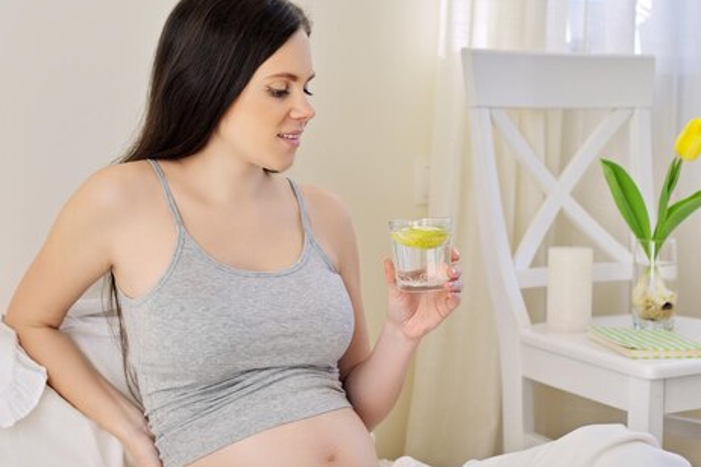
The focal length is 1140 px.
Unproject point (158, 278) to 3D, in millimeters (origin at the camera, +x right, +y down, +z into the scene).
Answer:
(-253, 59, 1499)

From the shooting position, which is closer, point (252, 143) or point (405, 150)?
point (252, 143)

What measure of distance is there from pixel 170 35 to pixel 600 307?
1347mm

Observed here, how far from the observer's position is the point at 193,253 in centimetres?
151

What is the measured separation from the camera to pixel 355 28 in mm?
2317

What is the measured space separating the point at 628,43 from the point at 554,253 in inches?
23.8

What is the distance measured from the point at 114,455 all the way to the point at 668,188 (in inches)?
44.4

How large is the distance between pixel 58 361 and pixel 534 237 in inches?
41.6

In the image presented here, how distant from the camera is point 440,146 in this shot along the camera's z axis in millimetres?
2405

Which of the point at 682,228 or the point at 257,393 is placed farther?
the point at 682,228

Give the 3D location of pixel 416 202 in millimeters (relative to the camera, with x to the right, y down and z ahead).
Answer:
(141, -67, 2453)

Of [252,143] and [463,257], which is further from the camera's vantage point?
[463,257]

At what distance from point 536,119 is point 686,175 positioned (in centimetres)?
38

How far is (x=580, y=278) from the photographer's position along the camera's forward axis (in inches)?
84.1

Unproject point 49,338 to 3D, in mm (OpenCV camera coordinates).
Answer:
(-423, 148, 1595)

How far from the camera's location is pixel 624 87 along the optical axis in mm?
2397

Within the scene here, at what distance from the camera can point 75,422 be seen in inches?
62.0

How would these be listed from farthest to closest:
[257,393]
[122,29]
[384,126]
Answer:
[384,126]
[122,29]
[257,393]

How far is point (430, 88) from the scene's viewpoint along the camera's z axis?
2.46 m

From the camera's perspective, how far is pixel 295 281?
1.56 metres

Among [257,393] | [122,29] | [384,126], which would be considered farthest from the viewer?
[384,126]

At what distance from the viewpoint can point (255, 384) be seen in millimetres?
1513

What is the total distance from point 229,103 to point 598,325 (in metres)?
0.97
